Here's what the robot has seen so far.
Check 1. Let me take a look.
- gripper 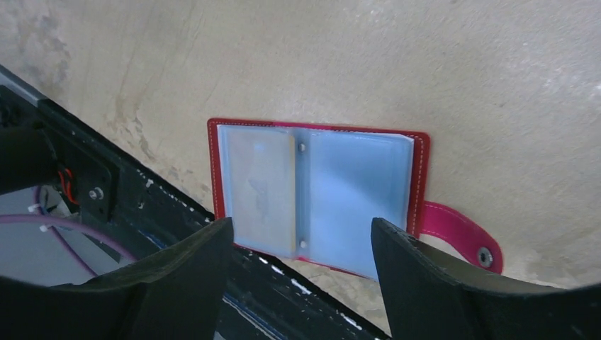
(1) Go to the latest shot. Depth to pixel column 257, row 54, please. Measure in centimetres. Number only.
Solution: 20.2
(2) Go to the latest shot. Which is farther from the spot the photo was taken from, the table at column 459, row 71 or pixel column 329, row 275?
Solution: pixel column 329, row 275
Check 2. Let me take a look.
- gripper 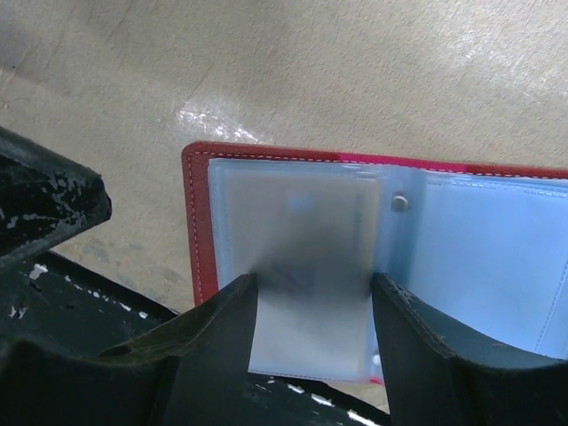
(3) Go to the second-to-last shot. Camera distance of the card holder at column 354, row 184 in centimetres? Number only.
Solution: 19.2
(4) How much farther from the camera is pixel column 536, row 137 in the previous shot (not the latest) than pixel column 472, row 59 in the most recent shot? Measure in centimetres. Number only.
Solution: 3.6
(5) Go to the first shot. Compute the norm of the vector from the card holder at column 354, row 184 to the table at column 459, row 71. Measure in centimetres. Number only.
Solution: 8.5
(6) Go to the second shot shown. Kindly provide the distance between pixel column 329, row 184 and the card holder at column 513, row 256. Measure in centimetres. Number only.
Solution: 7.1
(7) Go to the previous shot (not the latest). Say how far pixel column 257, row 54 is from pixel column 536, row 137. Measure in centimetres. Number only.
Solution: 16.7
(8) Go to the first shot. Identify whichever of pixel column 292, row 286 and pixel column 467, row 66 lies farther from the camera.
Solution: pixel column 292, row 286
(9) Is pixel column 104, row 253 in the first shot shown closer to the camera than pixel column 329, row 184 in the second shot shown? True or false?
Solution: false
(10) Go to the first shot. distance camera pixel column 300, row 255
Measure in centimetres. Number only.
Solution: 22.6
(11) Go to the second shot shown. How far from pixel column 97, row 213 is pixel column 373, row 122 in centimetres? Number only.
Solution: 8.7
